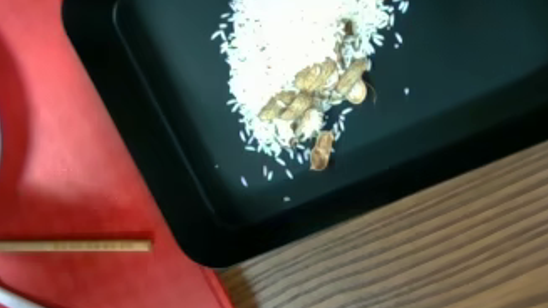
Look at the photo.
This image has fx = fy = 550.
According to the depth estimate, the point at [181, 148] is 0.351 m from the camera.
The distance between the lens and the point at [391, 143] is 0.318 m.
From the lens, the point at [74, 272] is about 0.394 m away.
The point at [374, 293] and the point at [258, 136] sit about 0.124 m from each other.
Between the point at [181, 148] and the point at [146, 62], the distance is 0.058 m.
